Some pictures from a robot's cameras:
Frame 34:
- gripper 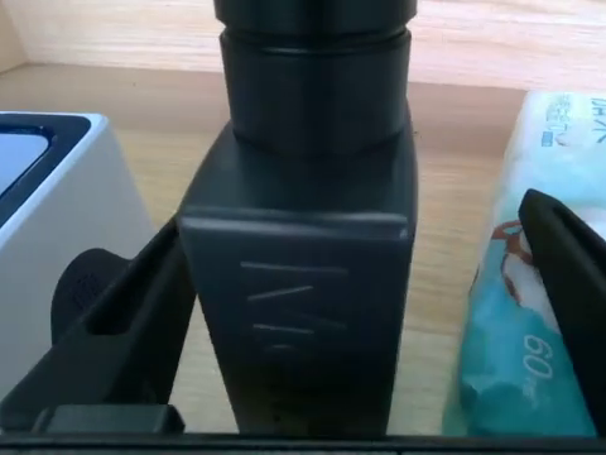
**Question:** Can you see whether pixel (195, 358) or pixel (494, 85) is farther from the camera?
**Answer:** Pixel (494, 85)

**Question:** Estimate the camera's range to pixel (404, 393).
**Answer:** Approximately 14.9 cm

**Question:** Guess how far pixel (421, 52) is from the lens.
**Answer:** Approximately 33.1 cm

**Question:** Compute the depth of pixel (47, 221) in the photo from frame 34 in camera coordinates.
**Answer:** Approximately 14.0 cm

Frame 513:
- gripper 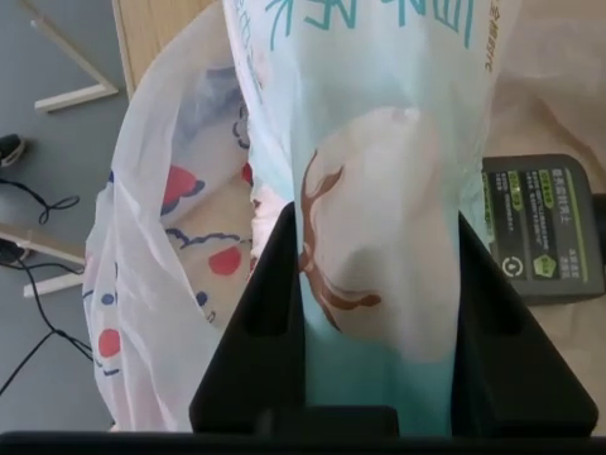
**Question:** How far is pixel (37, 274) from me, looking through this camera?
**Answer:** Approximately 133.0 cm

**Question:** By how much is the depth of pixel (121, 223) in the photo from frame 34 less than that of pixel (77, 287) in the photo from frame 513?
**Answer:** 111.6 cm

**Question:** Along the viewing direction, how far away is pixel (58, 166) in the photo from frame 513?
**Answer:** Approximately 139.7 cm

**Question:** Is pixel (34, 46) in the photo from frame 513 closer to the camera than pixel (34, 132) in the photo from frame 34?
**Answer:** No

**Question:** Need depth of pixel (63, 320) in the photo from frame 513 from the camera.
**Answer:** Approximately 128.0 cm

